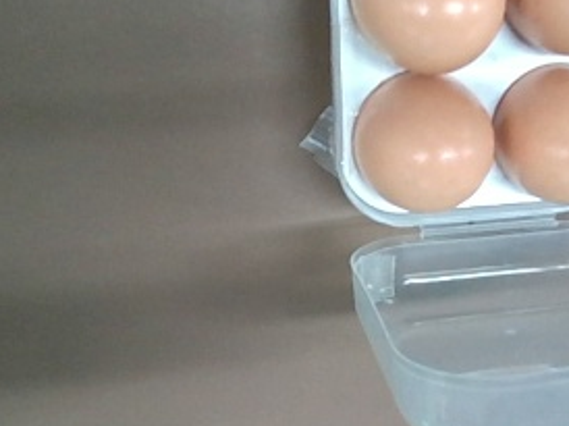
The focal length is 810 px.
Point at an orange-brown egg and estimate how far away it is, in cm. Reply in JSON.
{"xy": [422, 125], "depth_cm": 23.6}
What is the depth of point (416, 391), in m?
0.19
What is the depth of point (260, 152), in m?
0.28
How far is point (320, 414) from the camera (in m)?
0.34
